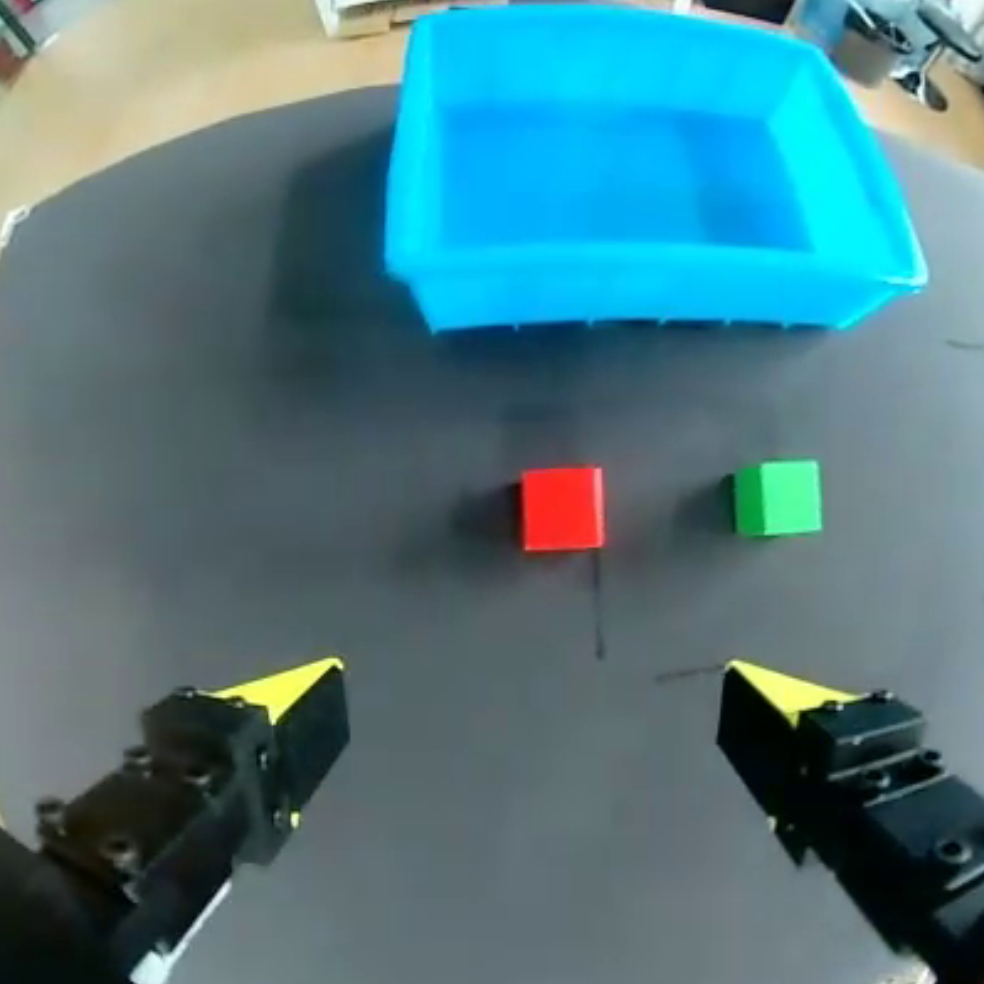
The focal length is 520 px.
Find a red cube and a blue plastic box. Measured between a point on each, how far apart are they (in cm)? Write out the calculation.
Red cube: pixel (563, 506), depth ~ 19.5 cm
Blue plastic box: pixel (630, 284), depth ~ 19.1 cm
Gap across the image ~ 9.0 cm
Depth gap = 19.5 - 19.1 = 0.4 cm
Total distance = sqrt(gap across the image**2 + depth gap**2) = sqrt(9.0**2 + 0.4**2) = 9.0 cm
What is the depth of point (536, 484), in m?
0.20
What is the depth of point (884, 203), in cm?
17.8
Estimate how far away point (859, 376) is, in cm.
23.5
